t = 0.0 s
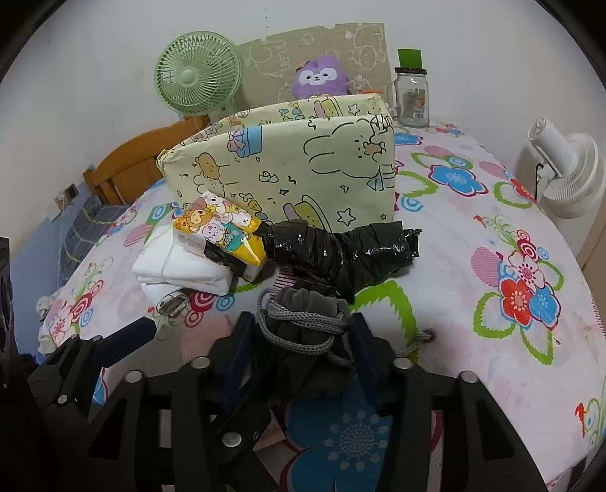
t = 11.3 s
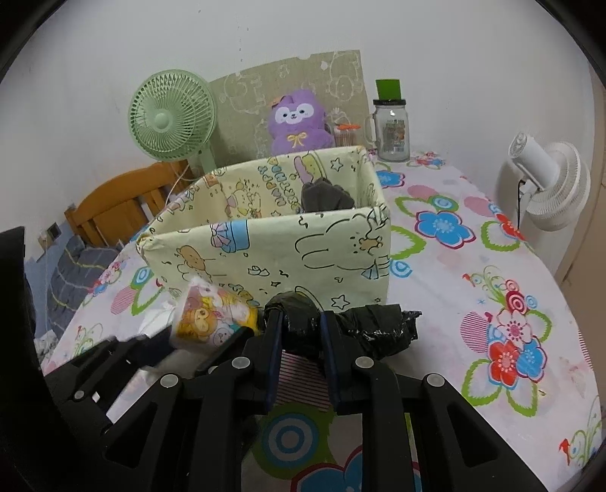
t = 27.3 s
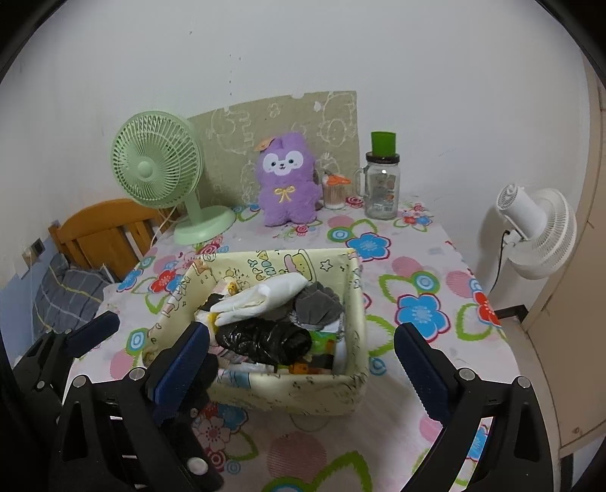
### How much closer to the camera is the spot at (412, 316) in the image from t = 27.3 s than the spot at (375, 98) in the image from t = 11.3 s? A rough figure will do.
8 in

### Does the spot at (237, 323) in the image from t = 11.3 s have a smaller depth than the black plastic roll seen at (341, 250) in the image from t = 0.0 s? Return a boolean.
false

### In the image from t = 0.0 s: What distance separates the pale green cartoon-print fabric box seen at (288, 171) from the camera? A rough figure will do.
6 in

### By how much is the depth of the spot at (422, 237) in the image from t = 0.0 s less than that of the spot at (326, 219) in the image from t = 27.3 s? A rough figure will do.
13 in

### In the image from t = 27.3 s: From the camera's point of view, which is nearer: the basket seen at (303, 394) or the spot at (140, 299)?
the basket seen at (303, 394)

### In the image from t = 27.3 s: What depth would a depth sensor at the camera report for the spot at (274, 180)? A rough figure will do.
19 in

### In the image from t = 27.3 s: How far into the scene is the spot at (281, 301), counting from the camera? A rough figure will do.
8 in

